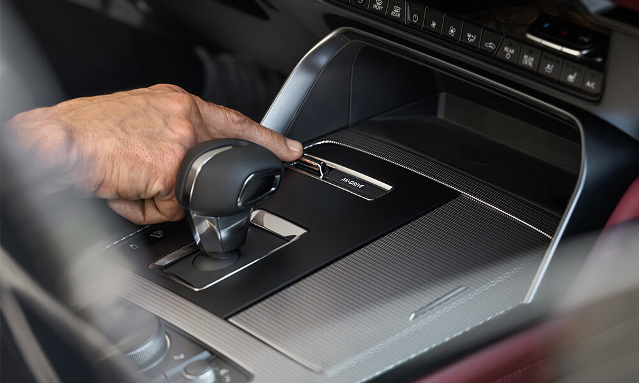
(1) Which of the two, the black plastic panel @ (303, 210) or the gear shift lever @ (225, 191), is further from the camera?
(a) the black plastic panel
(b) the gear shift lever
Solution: a
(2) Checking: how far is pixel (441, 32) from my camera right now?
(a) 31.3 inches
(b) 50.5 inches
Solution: a
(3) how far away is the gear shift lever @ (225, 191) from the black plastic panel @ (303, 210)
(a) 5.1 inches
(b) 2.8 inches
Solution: a
